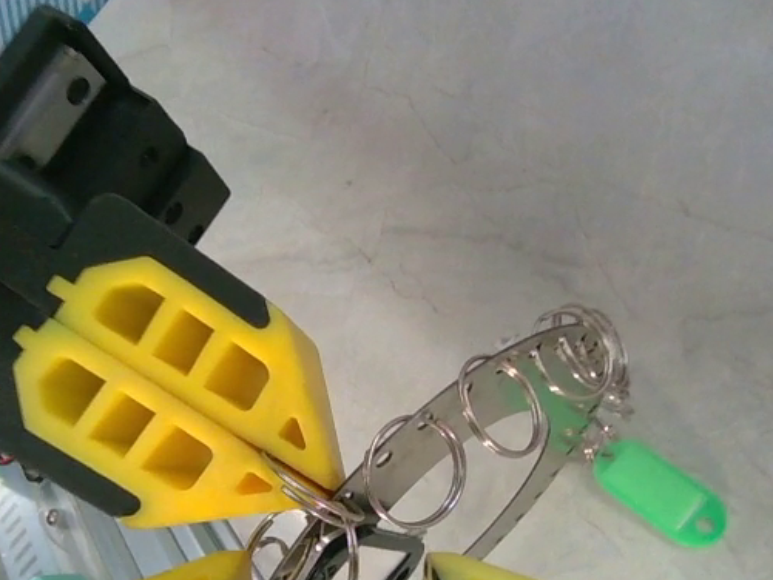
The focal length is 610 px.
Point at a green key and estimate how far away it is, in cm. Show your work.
Position in the image: (662, 492)
Opposite edges: (642, 517), (678, 468)
Size in pixels = √((678 − 642)² + (517 − 468)²) = 61 px
Actual size ≈ 2.1 cm
Distance from the camera = focal length × actual size ÷ size in pixels = 610 × 2.1 ÷ 61 = 21.0 cm
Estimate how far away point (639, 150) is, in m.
0.27
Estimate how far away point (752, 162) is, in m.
0.25
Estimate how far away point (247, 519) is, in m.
0.31
